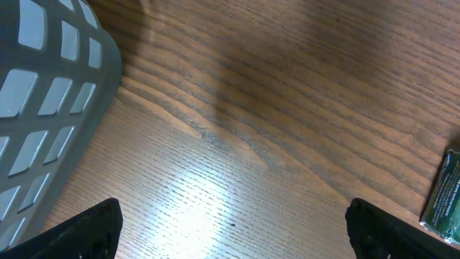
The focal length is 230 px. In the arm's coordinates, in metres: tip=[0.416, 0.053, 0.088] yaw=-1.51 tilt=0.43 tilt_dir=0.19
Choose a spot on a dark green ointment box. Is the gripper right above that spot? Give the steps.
Dark green ointment box: at (440, 221)
Going straight down, the gripper lands at: (238, 167)
Error right in the picture: about 0.150 m
Error up in the picture: about -0.035 m
Picture right, in the arm's axes = (cos(yaw), sin(yaw)) = (cos(-1.51), sin(-1.51)) = (0.061, -0.998)
Picture up, in the arm's axes = (-sin(yaw), cos(yaw)) = (0.998, 0.061)
Move = error right * picture right + error up * picture up = 0.150 * (0.061, -0.998) + (-0.035) * (0.998, 0.061) = (-0.026, -0.152) m
Target = tip + move = (0.416, 0.053) + (-0.026, -0.152) = (0.390, -0.099) m
Distance to move = sqrt((-0.026)^2 + (-0.152)^2) = 0.154 m
Lined up (within 0.02 m)? 0.154 >= 0.02, so no
